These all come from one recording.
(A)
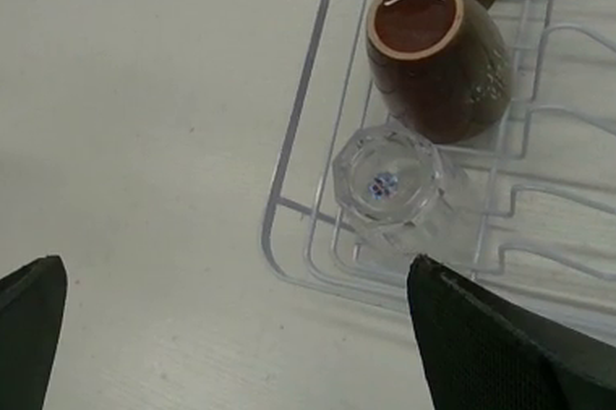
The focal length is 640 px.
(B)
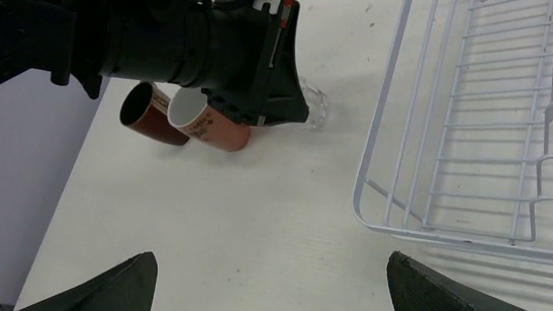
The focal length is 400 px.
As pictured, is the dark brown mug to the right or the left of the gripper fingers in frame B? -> left
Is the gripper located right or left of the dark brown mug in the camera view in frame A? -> left
